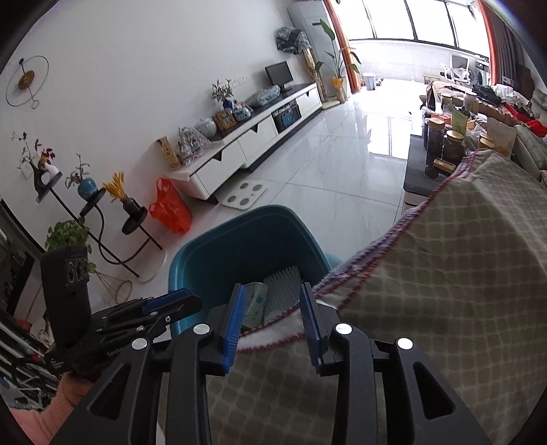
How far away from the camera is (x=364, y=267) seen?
0.12m

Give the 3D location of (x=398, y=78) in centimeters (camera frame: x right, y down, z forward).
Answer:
(243.1, -297.2, 257.3)

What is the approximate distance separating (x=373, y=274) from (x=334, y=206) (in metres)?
1.13

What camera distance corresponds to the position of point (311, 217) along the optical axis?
3.863ft

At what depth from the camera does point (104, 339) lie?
0.11 metres

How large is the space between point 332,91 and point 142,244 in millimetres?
2950

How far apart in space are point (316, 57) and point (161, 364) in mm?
3205

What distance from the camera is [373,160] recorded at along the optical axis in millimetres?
1361

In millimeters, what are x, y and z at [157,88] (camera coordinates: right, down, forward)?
(-868, -1131, 1155)

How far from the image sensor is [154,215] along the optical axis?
1333 mm

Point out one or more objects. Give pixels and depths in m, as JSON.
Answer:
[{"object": "crumpled wrapper", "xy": [255, 303], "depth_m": 0.330}, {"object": "teal bin", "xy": [212, 260], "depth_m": 0.340}, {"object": "white ridged insert", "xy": [284, 284], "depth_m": 0.343}, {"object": "checked cloth", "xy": [444, 274], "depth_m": 0.099}]

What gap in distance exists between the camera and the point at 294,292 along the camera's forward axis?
329 mm

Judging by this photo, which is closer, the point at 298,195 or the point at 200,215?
the point at 298,195

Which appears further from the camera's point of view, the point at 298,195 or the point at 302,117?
the point at 302,117

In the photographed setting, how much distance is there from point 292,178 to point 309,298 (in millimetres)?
1472

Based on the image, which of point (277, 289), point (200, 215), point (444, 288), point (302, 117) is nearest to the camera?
point (444, 288)

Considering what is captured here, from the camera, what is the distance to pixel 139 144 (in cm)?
123.1

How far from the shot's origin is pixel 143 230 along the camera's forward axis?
4.299 feet
